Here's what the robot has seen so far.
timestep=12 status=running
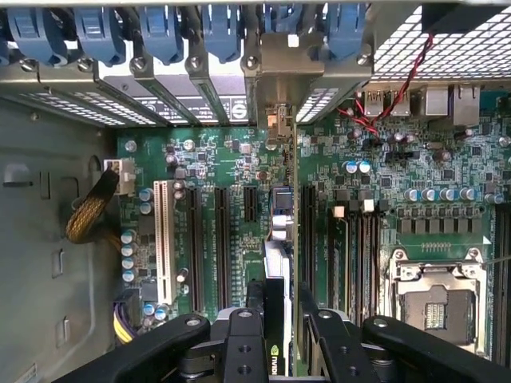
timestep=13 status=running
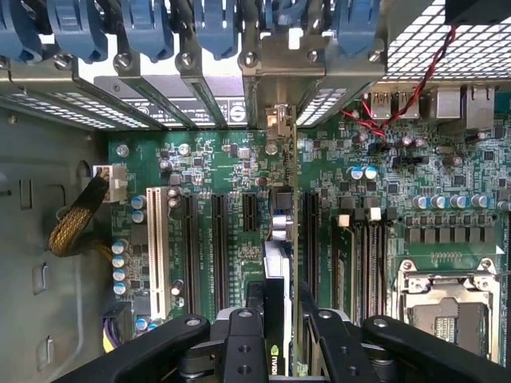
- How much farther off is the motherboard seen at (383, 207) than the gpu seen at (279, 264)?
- about 6.4 centimetres
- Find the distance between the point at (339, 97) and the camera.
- about 13.0 centimetres
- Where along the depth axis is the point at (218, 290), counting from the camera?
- about 21.3 centimetres
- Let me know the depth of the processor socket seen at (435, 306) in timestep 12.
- about 23.1 centimetres
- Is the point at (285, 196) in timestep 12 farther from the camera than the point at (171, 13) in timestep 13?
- yes
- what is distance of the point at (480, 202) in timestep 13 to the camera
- about 20.6 centimetres
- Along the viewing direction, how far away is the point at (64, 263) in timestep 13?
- about 17.4 centimetres
